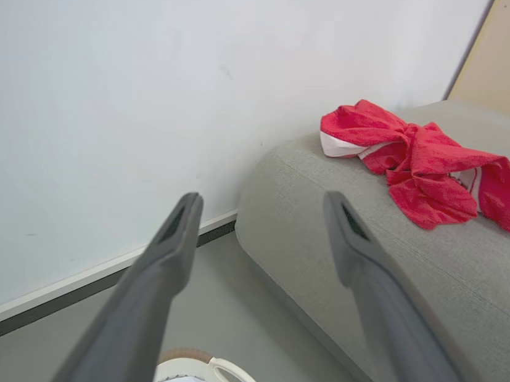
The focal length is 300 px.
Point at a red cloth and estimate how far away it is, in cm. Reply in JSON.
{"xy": [451, 181], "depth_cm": 42.2}
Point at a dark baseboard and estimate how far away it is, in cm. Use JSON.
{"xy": [65, 301], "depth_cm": 58.4}
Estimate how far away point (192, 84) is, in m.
0.55
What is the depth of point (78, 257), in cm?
56.6
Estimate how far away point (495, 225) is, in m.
0.43
